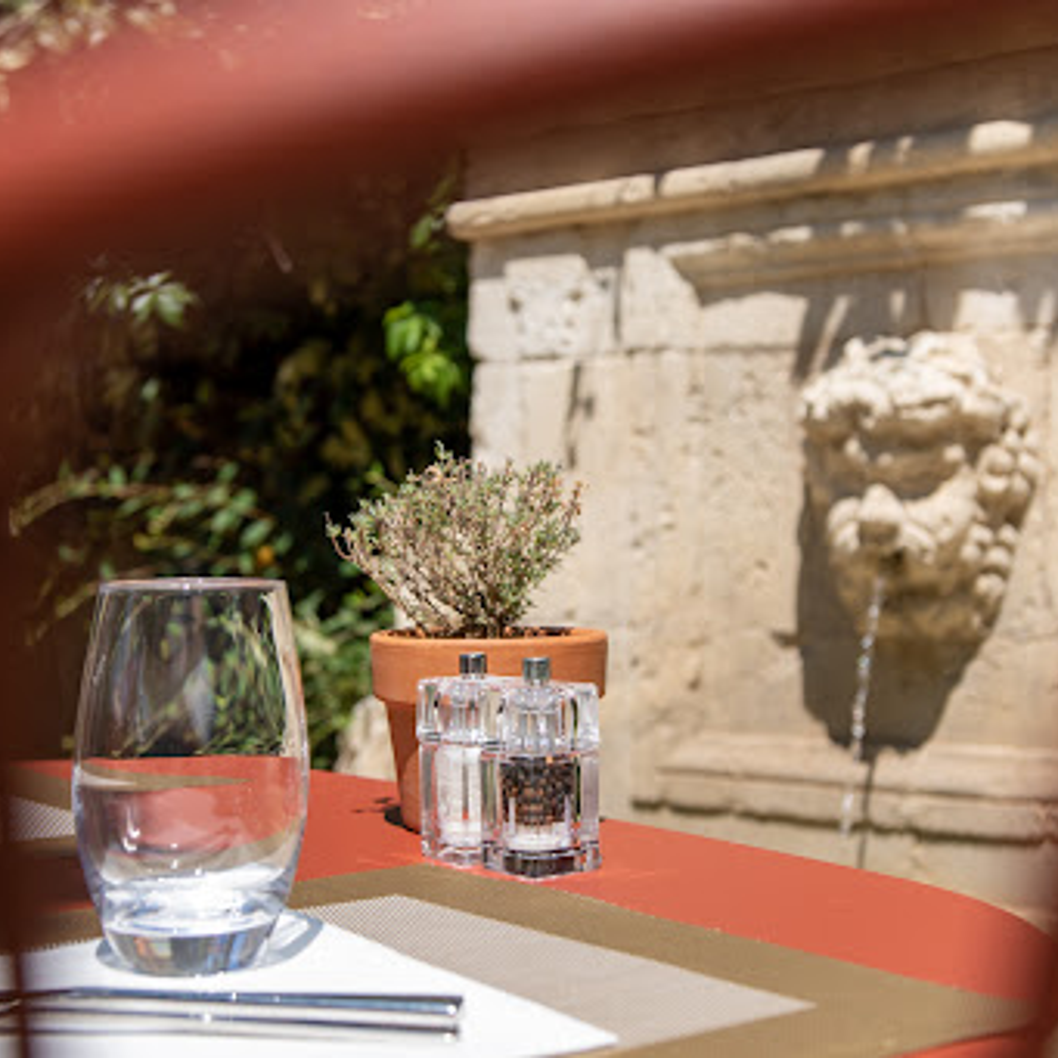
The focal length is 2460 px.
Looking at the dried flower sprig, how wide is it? Approximately 10.9 cm.
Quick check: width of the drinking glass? Looks like 6.9 cm.
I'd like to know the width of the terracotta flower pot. That'd be about 10.4 cm.
